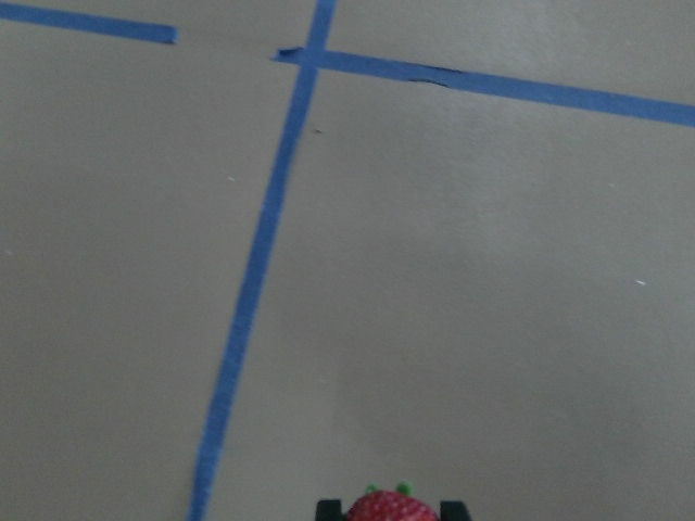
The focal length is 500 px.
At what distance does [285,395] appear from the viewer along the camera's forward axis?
8.57 inches

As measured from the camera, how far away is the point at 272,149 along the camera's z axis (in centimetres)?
24.3

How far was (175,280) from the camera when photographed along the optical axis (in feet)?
0.771

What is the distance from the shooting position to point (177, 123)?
0.251m

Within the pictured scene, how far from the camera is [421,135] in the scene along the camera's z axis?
0.773ft

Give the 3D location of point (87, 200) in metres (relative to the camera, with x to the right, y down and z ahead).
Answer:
(-0.129, -0.029, 0.247)

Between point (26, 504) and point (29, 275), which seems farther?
point (29, 275)

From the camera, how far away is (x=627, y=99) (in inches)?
9.10

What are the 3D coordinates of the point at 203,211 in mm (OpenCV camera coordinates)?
(-69, -23, 240)

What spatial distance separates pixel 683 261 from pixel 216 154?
21.7cm

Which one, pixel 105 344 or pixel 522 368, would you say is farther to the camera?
pixel 105 344

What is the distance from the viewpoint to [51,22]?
27.1 cm

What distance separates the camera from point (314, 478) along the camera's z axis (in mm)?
210

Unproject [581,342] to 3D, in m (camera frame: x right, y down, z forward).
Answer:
(0.099, 0.035, 0.212)

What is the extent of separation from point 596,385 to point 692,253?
0.072 m

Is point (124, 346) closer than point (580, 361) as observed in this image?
No

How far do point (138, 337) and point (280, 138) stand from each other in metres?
0.115

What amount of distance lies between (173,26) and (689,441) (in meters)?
0.307

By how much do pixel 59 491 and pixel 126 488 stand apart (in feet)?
0.102

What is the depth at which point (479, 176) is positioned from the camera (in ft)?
0.753

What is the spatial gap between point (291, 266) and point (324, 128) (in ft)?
0.225
